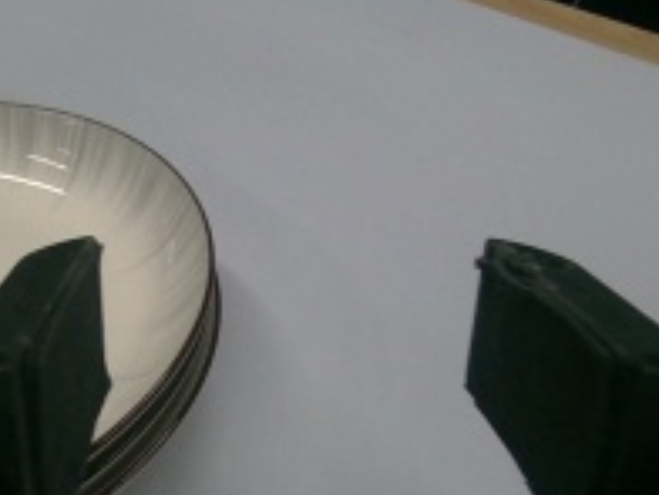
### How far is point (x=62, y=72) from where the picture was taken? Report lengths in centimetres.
38.9 cm

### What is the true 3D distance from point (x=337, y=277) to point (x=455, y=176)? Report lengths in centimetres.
9.1 cm

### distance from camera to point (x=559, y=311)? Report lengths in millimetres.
86 mm

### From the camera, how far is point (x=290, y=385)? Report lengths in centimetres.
23.5 cm

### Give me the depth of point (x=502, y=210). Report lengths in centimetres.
32.2 cm

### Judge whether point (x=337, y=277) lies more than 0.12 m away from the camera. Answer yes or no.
yes

